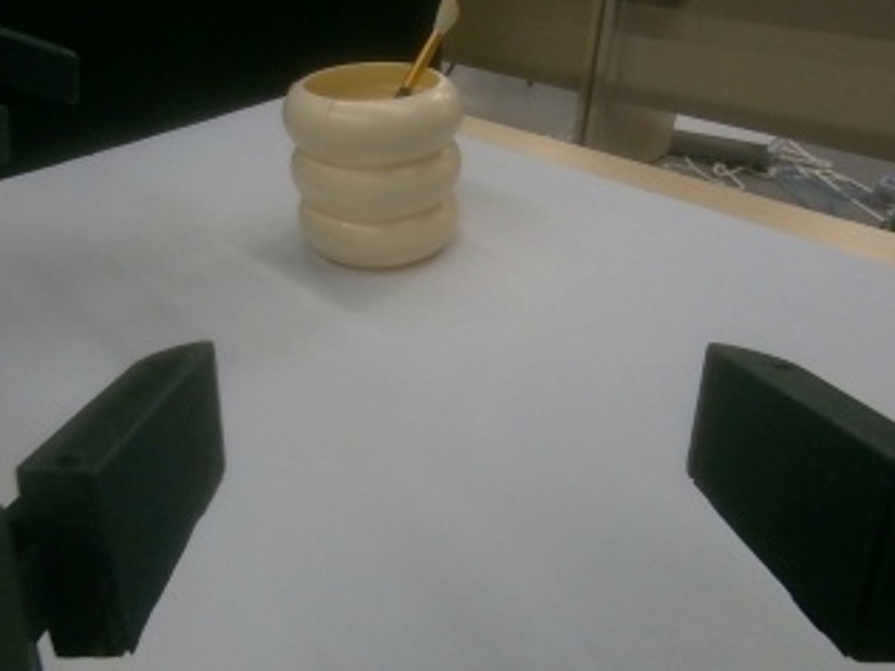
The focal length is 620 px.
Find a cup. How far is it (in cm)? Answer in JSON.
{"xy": [375, 165], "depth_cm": 33.1}
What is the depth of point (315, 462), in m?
0.256
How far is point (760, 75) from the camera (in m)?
1.441
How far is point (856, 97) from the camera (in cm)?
133.3
